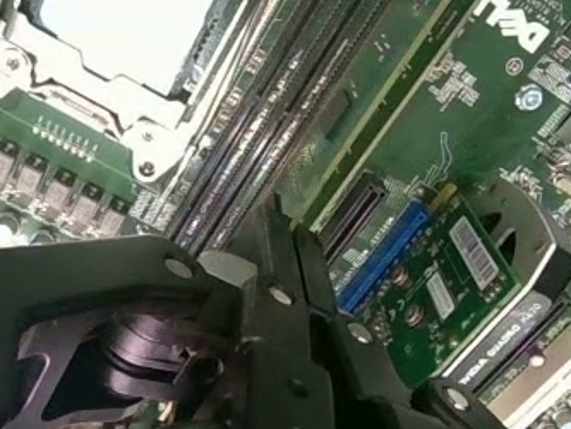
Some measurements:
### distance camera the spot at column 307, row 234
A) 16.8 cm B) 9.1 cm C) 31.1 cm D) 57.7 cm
A

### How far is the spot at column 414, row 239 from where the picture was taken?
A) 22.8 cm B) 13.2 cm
A

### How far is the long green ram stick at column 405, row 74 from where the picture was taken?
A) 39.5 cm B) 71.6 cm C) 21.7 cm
C

